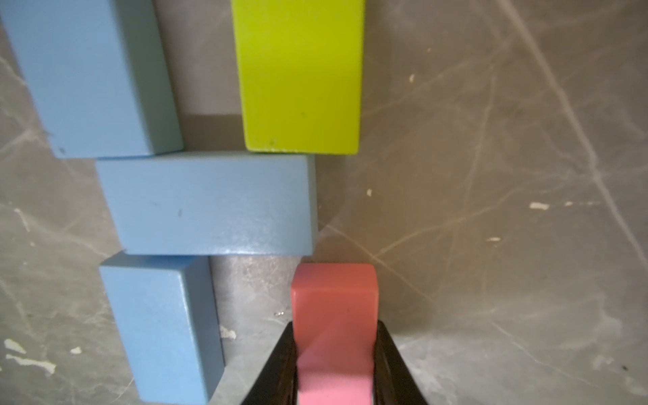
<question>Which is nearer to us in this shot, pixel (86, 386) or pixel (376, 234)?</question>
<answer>Pixel (376, 234).</answer>
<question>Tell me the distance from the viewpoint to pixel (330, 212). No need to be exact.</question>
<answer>Roughly 3 in.</answer>
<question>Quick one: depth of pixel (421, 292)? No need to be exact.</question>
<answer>Roughly 3 in.</answer>
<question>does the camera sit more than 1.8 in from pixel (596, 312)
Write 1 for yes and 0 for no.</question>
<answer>1</answer>
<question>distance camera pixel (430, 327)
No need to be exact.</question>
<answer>Roughly 3 in.</answer>
